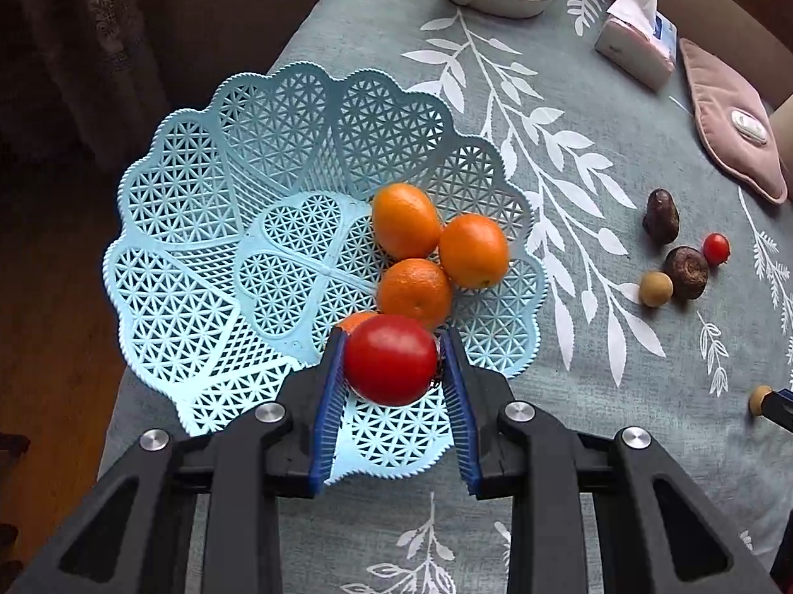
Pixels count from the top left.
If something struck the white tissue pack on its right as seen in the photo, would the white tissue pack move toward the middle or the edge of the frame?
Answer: the middle
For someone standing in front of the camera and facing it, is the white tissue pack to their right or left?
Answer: left
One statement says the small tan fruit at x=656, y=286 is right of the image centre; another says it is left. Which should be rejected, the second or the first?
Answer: the second
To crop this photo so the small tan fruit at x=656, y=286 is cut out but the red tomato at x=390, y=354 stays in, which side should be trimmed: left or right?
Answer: right
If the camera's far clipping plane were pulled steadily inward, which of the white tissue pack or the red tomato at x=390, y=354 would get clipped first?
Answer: the white tissue pack
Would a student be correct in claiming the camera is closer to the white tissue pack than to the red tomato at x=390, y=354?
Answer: no
